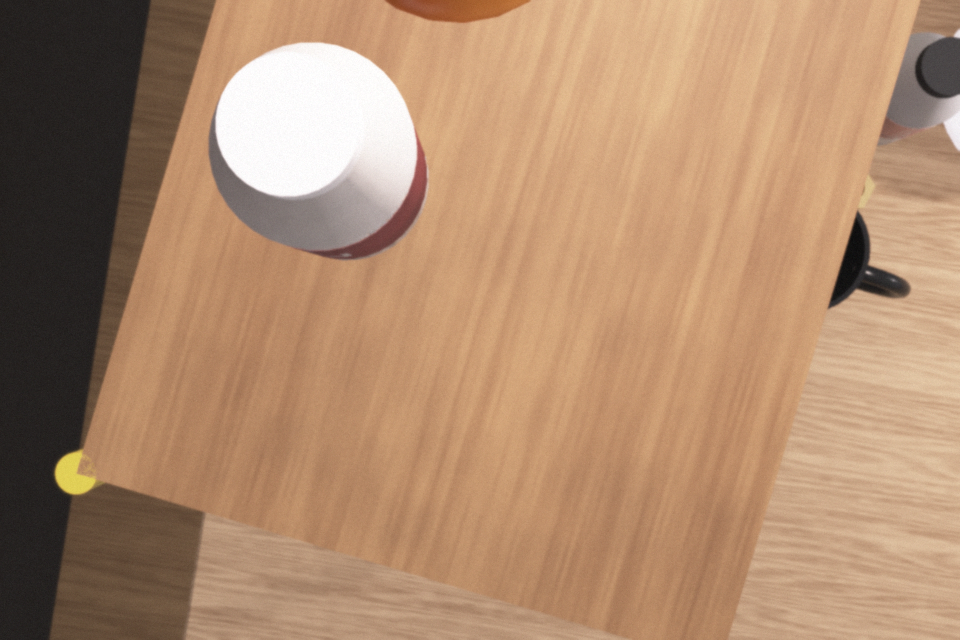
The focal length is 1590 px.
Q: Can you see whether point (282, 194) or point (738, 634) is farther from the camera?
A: point (738, 634)
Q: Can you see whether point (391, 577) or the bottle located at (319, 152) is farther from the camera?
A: point (391, 577)
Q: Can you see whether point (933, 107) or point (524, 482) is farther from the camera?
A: point (933, 107)
